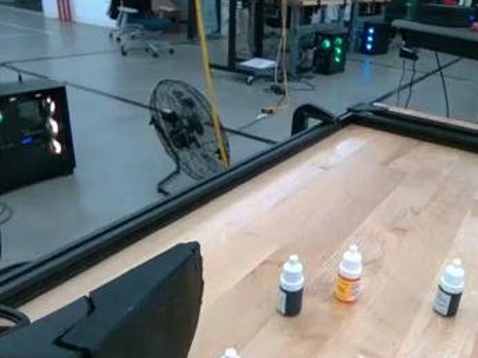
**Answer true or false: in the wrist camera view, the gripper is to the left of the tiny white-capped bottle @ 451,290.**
True.

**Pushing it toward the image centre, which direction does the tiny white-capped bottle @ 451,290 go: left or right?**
Left.

